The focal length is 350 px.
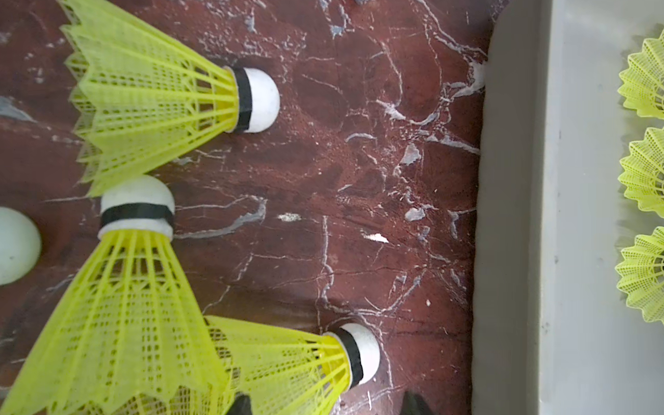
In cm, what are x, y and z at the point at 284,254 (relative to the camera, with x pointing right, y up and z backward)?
(-2.3, -2.2, -17.1)

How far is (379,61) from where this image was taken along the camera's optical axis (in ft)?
0.646

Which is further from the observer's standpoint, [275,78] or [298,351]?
[275,78]

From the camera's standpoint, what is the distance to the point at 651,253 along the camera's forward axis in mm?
255

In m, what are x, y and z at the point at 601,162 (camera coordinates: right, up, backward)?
(0.195, 0.030, -0.256)

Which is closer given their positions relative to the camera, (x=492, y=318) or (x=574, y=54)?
(x=492, y=318)

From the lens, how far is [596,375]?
242 mm

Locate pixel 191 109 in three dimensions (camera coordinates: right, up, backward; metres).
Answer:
(-0.050, 0.033, -0.124)

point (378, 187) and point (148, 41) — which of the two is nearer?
point (148, 41)

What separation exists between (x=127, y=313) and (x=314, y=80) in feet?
0.429

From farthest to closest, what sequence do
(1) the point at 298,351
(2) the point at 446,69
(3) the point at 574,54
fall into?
(3) the point at 574,54, (2) the point at 446,69, (1) the point at 298,351

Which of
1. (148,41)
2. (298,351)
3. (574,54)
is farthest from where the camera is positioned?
(574,54)

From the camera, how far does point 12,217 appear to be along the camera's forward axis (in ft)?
0.393

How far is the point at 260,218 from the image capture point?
168 mm

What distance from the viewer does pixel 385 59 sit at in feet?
0.651

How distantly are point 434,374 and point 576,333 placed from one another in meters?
0.115

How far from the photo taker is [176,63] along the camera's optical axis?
0.120 m

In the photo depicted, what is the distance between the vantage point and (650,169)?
260 millimetres

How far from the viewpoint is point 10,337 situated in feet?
0.428

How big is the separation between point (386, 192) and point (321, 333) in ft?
0.256

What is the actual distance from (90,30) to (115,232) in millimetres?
61

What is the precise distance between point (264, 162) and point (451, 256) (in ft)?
0.390

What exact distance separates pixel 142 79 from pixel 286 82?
0.261 feet
